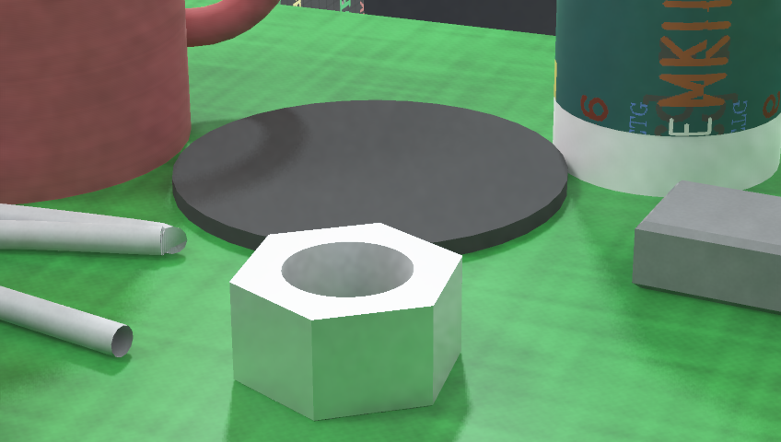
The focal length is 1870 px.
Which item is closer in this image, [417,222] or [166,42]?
[417,222]

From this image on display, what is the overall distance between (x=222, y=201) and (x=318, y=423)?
0.318 feet

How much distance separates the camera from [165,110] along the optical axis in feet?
1.47

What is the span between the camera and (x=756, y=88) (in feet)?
1.40

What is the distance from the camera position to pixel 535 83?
505mm

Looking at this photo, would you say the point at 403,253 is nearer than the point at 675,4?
Yes

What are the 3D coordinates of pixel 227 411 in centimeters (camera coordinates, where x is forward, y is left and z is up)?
(33.9, 3.0, -3.5)

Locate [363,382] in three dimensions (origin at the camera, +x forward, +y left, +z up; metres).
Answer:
(0.334, 0.005, -0.029)

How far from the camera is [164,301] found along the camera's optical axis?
0.38 m

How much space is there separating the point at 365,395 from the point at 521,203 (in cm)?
9.5

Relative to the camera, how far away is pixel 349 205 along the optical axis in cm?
41.6

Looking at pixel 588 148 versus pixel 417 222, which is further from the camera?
pixel 588 148

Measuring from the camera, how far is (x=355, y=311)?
1.082 ft

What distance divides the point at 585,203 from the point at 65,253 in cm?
11.8

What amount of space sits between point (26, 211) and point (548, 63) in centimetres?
17.1

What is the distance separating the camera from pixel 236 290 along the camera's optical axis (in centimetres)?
34.1

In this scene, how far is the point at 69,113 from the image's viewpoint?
425 mm
